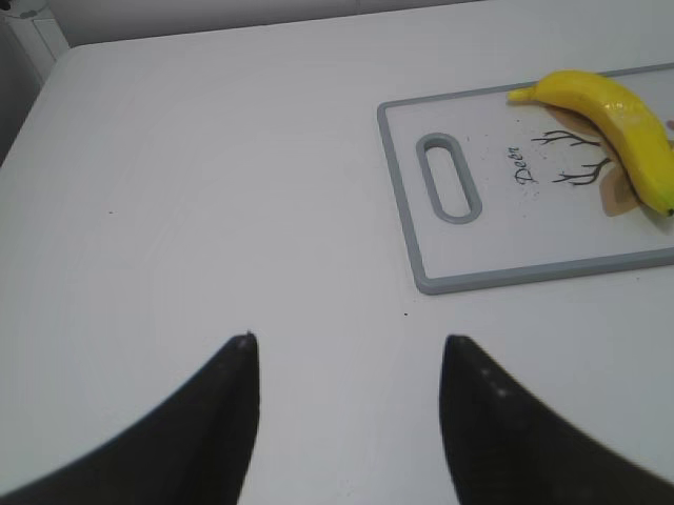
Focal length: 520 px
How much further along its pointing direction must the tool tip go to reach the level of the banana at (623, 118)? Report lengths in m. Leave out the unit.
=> 0.343
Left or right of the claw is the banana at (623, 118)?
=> right
